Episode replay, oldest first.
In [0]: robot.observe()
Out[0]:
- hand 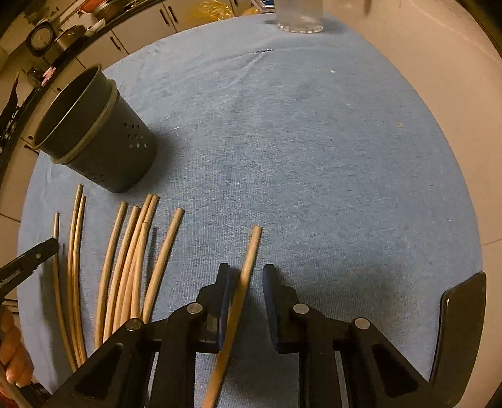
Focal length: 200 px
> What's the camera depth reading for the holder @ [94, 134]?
~0.101 metres
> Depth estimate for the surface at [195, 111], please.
~0.186 metres
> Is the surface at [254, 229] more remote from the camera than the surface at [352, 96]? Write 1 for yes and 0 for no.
0
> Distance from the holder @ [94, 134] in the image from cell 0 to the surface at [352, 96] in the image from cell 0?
~0.228 metres
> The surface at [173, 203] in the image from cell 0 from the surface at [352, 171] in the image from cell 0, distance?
~0.143 metres
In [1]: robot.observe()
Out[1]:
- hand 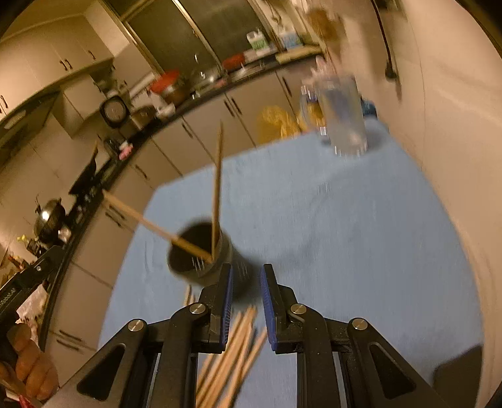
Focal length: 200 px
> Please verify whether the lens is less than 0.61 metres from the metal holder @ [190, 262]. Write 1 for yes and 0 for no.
1
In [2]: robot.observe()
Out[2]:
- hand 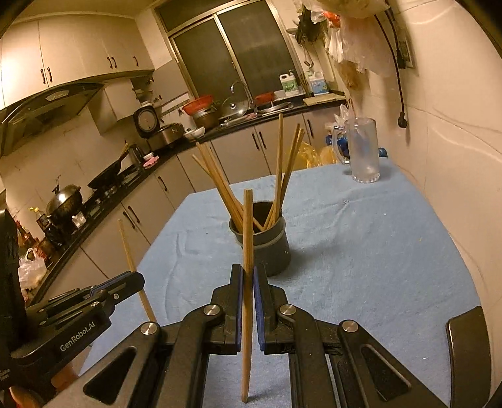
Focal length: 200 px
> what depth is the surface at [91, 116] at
~1.268 metres
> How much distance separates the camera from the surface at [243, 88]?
~1.817 metres
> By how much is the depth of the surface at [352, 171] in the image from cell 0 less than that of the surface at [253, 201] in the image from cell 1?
0.252 metres
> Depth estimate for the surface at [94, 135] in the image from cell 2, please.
~1.319 metres
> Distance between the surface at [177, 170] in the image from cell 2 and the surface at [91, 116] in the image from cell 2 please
~1.023 metres
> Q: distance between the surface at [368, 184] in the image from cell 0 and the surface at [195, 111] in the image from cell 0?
~0.173 metres
